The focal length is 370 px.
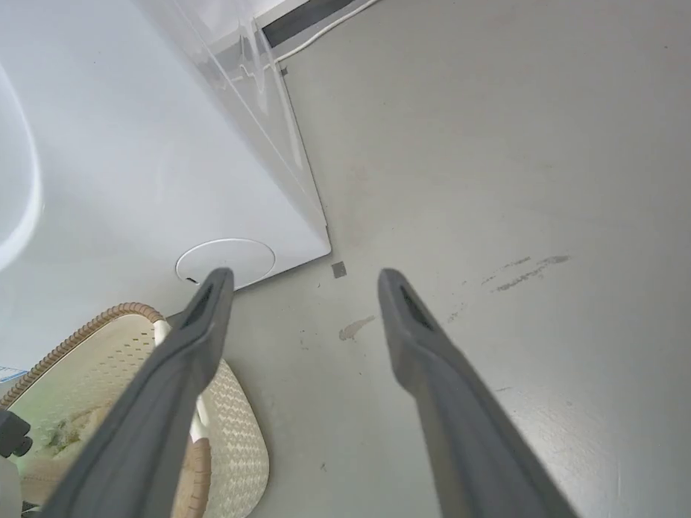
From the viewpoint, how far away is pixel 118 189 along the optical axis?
0.271 metres

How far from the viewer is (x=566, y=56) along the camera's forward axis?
1.657 ft

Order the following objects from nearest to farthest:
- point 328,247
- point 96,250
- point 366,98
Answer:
point 96,250, point 328,247, point 366,98

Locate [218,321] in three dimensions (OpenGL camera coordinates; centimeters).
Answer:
(-3.2, -1.5, -8.7)

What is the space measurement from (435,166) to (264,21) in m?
0.495

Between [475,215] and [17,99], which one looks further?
[475,215]

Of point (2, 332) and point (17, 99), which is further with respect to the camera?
point (2, 332)

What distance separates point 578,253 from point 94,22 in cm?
44.9

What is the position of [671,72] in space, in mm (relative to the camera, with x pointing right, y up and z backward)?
(374, 214, -452)

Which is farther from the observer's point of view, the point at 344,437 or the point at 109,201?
the point at 344,437

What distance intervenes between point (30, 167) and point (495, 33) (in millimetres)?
611

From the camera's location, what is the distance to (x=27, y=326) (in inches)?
15.83

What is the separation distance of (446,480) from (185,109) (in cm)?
25.0

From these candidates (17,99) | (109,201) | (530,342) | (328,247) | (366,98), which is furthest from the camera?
(366,98)

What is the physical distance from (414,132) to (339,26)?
1.076ft

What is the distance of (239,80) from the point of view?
309 millimetres

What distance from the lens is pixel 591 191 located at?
0.425m

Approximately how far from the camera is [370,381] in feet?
1.326

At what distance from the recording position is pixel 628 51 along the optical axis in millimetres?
481

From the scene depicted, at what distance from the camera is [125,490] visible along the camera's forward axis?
0.049 m

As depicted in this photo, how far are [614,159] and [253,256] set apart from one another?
41.0 centimetres

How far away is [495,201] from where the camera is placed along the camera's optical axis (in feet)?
1.487

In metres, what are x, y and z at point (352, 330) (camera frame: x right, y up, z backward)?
(0.006, -0.083, -0.434)
